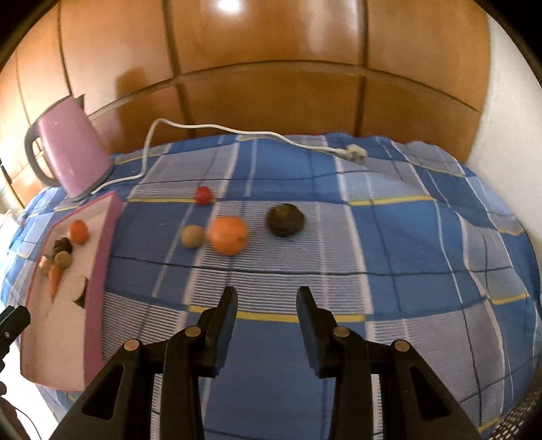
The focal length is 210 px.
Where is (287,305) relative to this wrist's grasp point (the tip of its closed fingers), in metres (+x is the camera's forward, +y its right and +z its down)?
(0.049, 0.018, 0.025)

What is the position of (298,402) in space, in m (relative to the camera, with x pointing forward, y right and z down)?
(0.120, 0.024, 0.126)

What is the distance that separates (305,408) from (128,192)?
394mm

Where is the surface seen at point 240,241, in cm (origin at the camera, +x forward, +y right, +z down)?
(20.2, -2.5, 0.5)

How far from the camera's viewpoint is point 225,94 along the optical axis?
0.355 metres

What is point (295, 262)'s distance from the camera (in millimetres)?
208

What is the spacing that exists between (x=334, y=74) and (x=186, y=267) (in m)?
0.427

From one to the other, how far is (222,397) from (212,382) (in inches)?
0.59

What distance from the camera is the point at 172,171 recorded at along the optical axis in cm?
33.7

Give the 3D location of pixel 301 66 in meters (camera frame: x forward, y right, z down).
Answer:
(0.300, 0.067, -0.329)

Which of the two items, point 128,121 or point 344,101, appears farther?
point 128,121

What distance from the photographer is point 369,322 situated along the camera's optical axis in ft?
0.519

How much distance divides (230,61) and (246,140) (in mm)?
181

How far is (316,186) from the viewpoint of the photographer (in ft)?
0.922

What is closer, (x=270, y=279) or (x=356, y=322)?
(x=356, y=322)

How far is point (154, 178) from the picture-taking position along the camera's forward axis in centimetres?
32.8

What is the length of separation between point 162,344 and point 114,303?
0.170 metres

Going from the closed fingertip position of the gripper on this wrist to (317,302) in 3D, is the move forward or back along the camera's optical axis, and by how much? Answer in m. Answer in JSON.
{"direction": "forward", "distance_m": 0.048}

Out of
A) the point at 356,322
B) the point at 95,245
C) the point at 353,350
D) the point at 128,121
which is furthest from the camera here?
the point at 128,121

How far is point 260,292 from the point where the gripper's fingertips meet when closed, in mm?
61

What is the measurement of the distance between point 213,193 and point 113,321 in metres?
0.215

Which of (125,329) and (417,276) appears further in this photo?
(417,276)

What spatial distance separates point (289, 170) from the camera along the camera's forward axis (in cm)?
30.2

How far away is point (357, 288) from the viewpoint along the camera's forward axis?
181 mm

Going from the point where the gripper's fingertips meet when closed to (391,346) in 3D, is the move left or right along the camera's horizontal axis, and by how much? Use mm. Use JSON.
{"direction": "right", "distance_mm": 49}

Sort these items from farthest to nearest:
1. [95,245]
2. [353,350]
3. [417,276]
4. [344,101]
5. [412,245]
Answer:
[344,101]
[95,245]
[412,245]
[417,276]
[353,350]

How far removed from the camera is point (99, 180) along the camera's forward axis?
341 mm
